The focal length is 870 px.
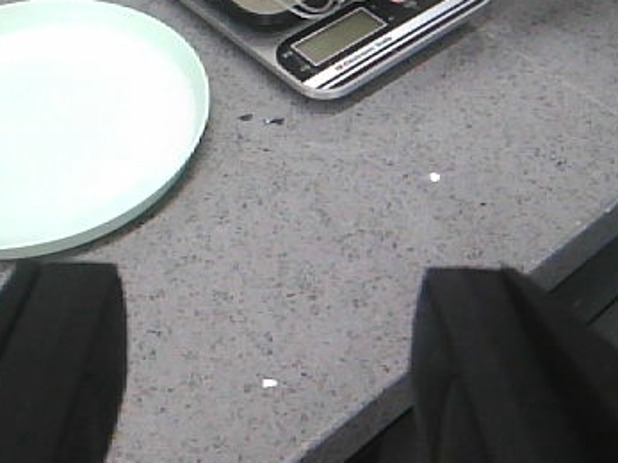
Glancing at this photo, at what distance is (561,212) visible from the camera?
425 millimetres

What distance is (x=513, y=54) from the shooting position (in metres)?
0.501

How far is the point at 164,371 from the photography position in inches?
14.53

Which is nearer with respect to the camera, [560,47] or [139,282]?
[139,282]

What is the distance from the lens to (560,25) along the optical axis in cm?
51.8

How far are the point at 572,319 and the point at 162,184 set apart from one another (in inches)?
12.73

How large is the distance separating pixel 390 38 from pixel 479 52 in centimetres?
5.9

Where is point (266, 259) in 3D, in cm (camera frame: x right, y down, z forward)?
(-2.0, 1.3, 40.5)

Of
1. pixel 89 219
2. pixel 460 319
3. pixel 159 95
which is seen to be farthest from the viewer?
pixel 159 95

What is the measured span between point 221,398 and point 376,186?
134mm

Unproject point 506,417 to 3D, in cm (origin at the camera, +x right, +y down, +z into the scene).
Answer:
(1.9, 1.8, 9.0)

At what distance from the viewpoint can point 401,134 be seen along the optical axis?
1.504 feet

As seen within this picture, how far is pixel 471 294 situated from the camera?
0.356 ft

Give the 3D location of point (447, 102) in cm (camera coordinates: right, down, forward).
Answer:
(7.6, -7.0, 47.5)

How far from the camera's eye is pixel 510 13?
0.527 meters

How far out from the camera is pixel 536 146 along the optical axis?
454 mm

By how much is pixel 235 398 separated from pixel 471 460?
0.278 m

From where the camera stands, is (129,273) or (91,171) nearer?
(129,273)

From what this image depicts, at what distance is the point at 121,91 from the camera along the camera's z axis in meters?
0.468

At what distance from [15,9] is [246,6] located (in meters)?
0.138

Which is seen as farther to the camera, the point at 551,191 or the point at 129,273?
the point at 551,191

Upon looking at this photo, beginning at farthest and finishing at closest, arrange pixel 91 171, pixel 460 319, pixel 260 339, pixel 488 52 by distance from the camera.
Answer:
1. pixel 488 52
2. pixel 91 171
3. pixel 260 339
4. pixel 460 319

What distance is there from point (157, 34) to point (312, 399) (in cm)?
22.9
